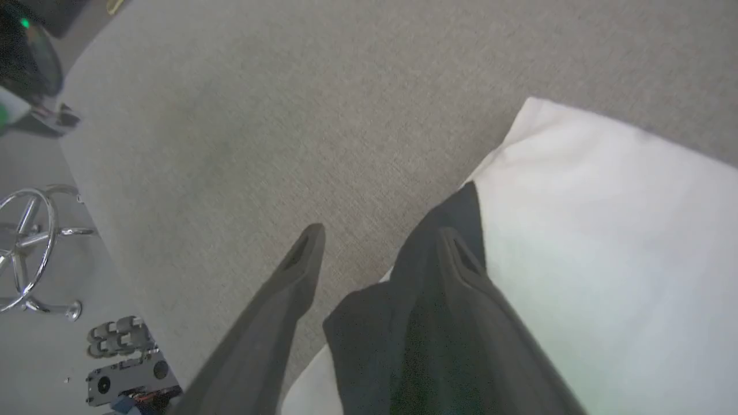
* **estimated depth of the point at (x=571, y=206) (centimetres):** 15.1
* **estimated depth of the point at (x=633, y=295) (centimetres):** 13.3
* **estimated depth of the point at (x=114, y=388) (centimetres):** 44.7
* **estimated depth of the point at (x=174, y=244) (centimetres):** 21.3
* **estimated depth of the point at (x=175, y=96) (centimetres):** 26.8
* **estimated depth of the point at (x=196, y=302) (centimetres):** 19.1
